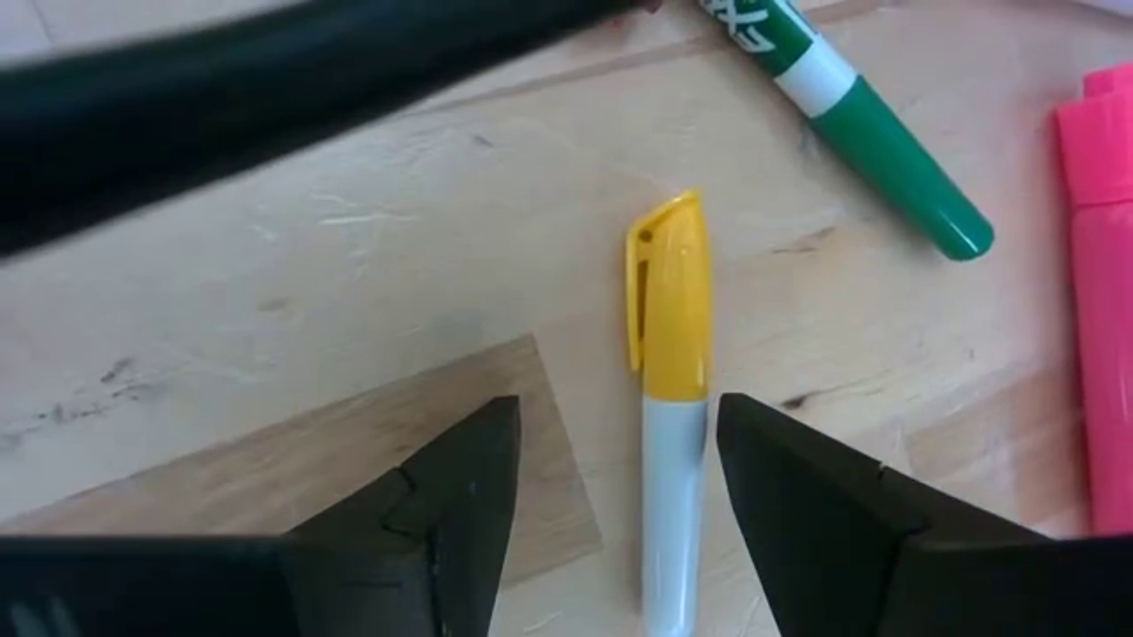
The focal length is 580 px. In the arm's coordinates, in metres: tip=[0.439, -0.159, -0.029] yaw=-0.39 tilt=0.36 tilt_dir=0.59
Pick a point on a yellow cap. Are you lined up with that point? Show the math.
Yellow cap: at (670, 354)
Spot straight below the gripper: (623, 424)
Error right in the picture ≈ -0.001 m
Error up in the picture ≈ 0.017 m
Picture right, in the arm's axes = (cos(yaw), sin(yaw)) = (cos(-0.39), sin(-0.39)) = (0.925, -0.380)
Picture up, in the arm's axes = (-sin(yaw), cos(yaw)) = (0.380, 0.925)
Move = error right * picture right + error up * picture up = -0.001 * (0.925, -0.380) + 0.017 * (0.380, 0.925) = (0.006, 0.016) m
Target = tip + move = (0.439, -0.159) + (0.006, 0.016) = (0.445, -0.143) m
Length of the move = sqrt(0.006^2 + 0.016^2) = 0.017 m
Lined up (within 0.02 m)? 0.017 < 0.02, so yes
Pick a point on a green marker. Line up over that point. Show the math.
Green marker: at (878, 131)
Spot straight below the gripper: (623, 424)
Error right in the picture ≈ 0.031 m
Error up in the picture ≈ 0.050 m
Picture right, in the arm's axes = (cos(yaw), sin(yaw)) = (cos(-0.39), sin(-0.39)) = (0.925, -0.380)
Picture up, in the arm's axes = (-sin(yaw), cos(yaw)) = (0.380, 0.925)
Move = error right * picture right + error up * picture up = 0.031 * (0.925, -0.380) + 0.050 * (0.380, 0.925) = (0.048, 0.034) m
Target = tip + move = (0.439, -0.159) + (0.048, 0.034) = (0.487, -0.125) m
Length of the move = sqrt(0.048^2 + 0.034^2) = 0.059 m
Already lined up (within 0.02 m)? 0.059 >= 0.02, so no
